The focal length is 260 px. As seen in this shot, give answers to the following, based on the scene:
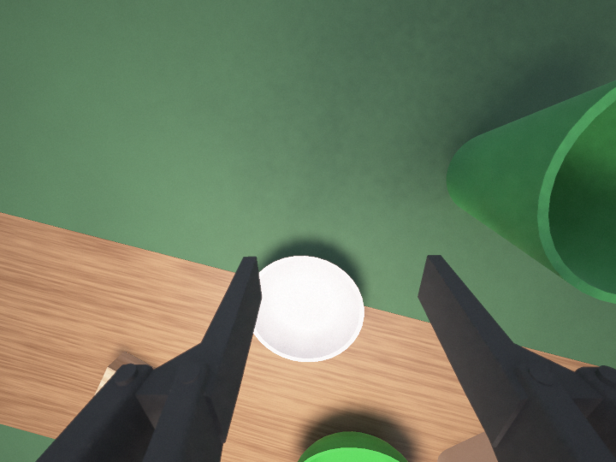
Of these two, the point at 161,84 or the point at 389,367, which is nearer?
the point at 161,84

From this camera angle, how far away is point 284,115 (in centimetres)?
16.5

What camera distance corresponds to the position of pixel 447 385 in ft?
0.672

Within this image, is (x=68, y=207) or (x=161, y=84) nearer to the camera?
(x=161, y=84)

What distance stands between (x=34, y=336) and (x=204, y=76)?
26.3cm

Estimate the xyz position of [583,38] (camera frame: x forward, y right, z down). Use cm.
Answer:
(14.2, 14.8, -10.3)

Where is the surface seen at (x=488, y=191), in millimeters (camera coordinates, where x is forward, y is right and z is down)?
(109, 75, -16)

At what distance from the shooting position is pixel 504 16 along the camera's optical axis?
143 millimetres

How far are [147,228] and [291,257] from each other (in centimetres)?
11.1

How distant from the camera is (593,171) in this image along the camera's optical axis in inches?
4.89

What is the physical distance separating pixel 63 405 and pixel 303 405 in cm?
22.7

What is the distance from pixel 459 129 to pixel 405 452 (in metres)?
0.258

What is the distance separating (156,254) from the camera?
19.8 cm

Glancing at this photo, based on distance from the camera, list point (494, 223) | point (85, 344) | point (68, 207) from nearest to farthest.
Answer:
point (494, 223)
point (68, 207)
point (85, 344)

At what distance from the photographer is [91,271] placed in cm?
20.7

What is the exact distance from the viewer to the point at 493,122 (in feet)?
0.512

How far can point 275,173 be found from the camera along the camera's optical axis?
17.5cm
